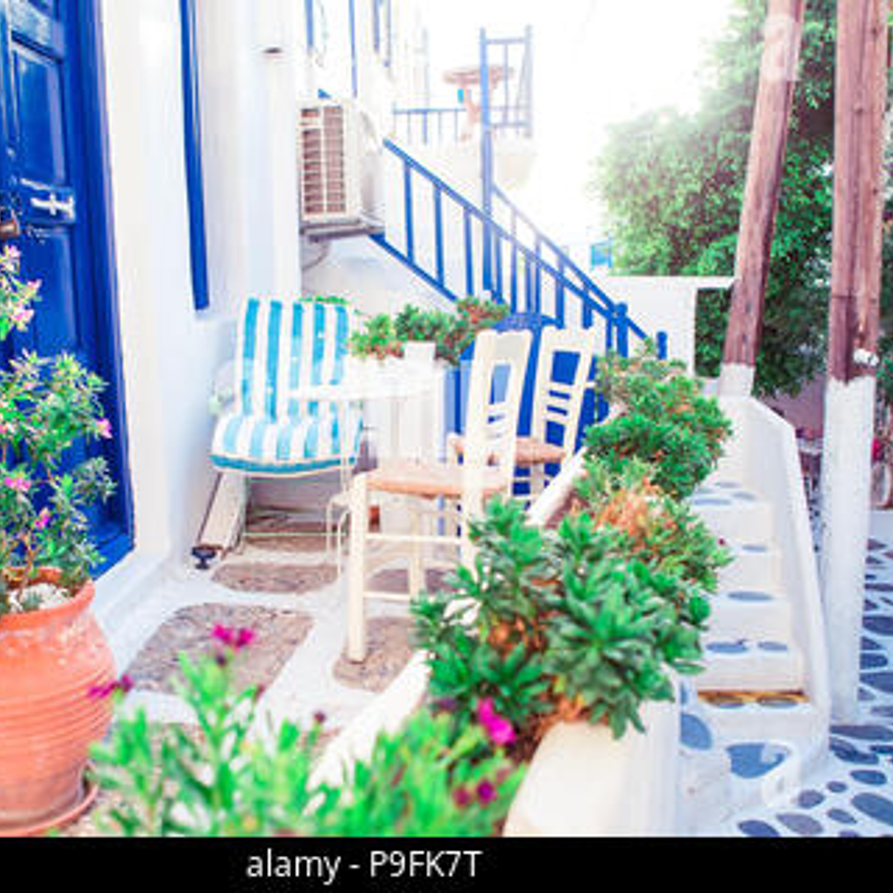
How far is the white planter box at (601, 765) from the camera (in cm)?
155.7
